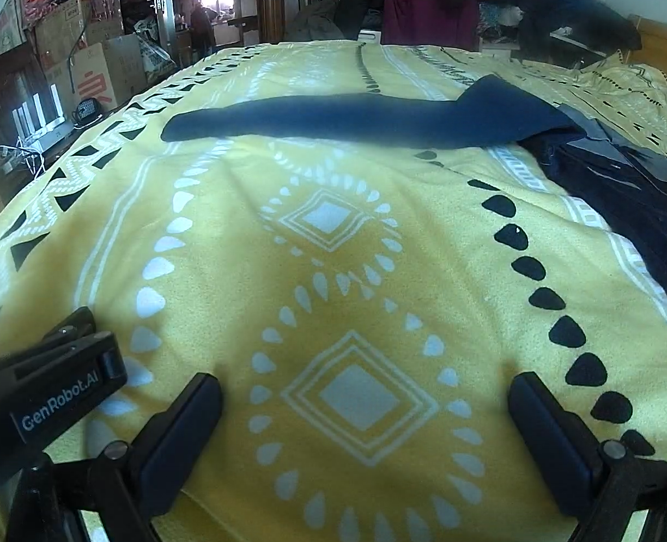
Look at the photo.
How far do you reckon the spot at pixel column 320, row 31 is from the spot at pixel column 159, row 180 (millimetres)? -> The distance is about 1549 millimetres.
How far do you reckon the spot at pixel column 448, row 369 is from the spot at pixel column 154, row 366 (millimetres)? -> The distance is about 134 millimetres.
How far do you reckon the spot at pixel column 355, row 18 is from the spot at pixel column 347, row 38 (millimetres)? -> The distance is about 124 millimetres.
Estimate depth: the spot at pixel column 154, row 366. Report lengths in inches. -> It's 5 inches away.
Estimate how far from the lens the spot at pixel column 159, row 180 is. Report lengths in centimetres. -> 26 centimetres from the camera.
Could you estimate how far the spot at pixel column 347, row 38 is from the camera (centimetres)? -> Roughly 135 centimetres from the viewpoint.
